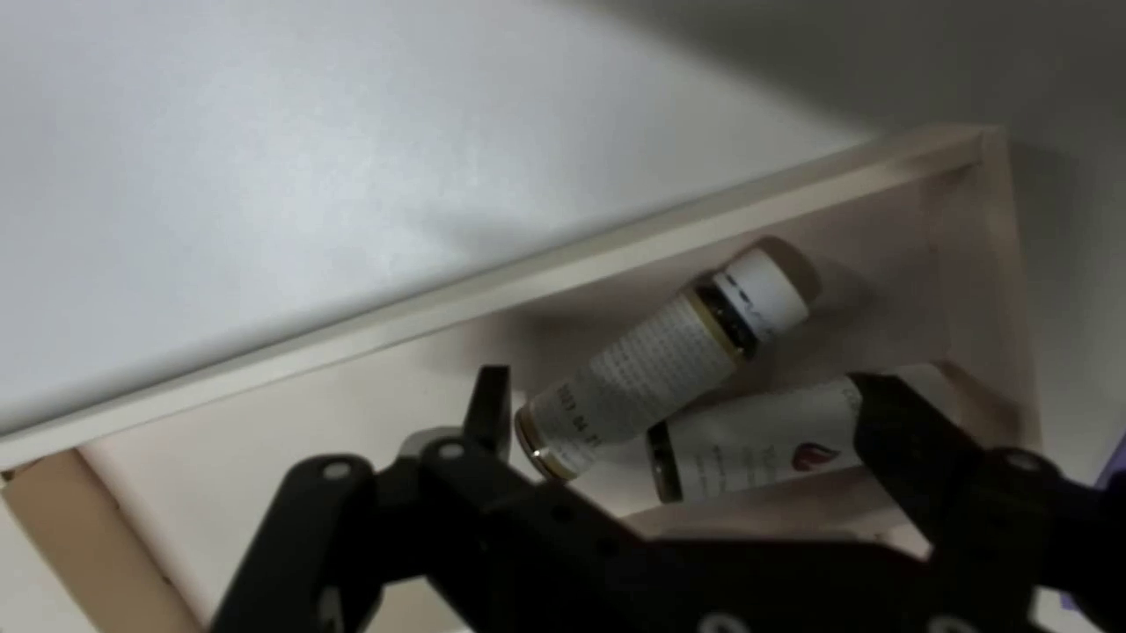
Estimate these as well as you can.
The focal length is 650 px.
Measured from the camera, the small cylindrical bottle at column 674, row 357 is 16 cm away.
From one end to the other, the small cylindrical bottle at column 674, row 357 is roughly 9 cm.
